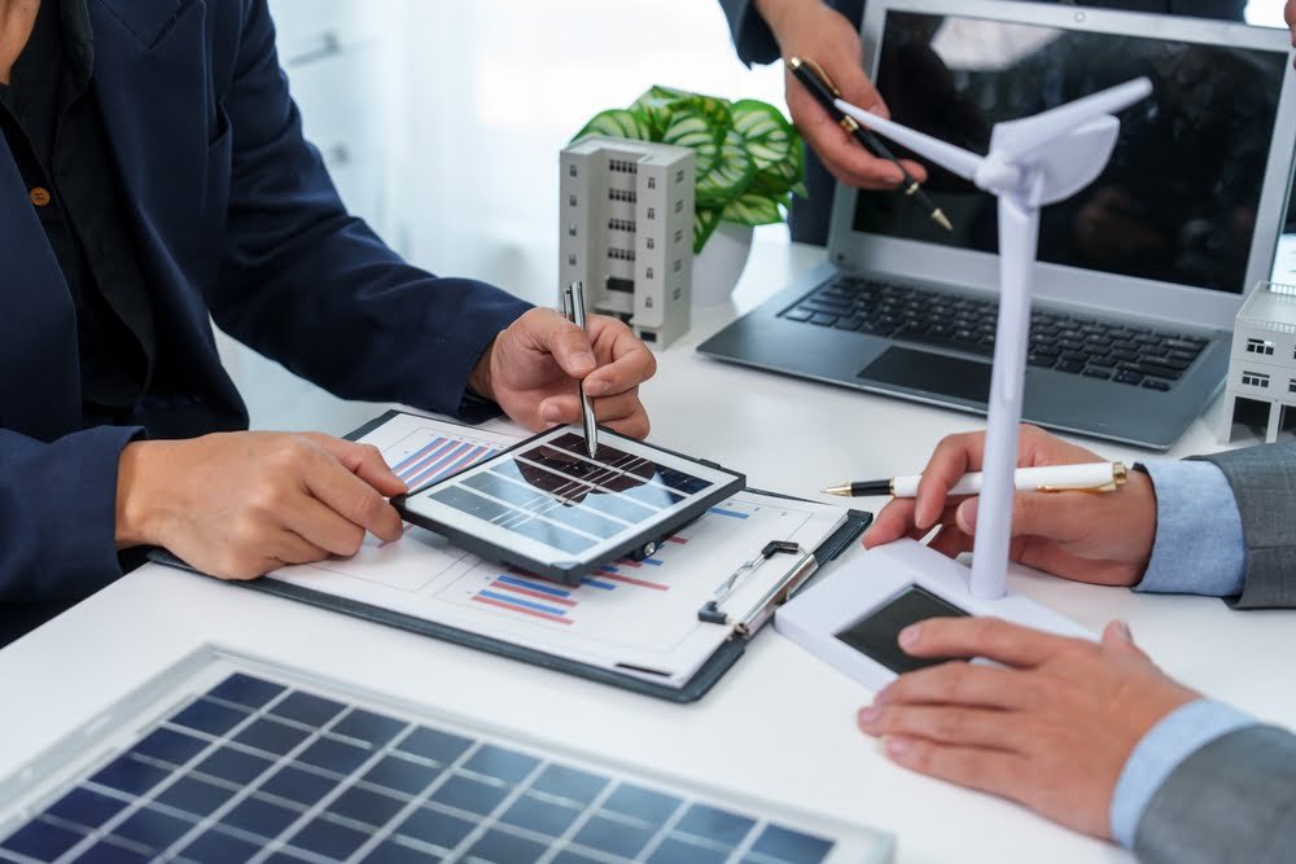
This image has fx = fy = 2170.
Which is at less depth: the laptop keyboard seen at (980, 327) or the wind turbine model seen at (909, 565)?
wind turbine model
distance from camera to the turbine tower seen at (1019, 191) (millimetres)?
873
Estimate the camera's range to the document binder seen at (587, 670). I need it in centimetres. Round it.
91
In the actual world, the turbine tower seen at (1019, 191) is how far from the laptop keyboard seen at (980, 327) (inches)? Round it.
17
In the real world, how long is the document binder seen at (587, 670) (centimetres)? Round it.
30
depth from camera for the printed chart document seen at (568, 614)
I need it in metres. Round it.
0.95
